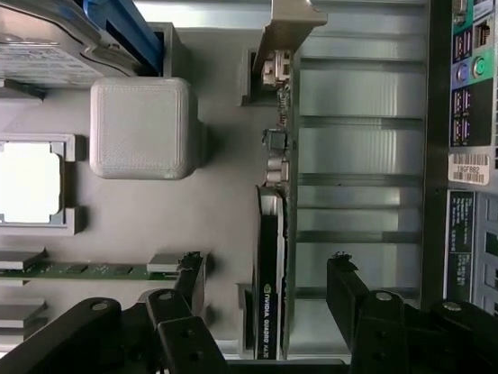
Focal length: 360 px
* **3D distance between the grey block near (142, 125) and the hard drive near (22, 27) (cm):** 6.1
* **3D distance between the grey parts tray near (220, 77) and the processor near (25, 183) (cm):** 14.1
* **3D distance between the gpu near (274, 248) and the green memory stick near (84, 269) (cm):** 13.3
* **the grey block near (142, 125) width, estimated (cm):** 2.9
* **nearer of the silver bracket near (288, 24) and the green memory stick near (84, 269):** silver bracket
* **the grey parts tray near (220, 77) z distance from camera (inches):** 9.4
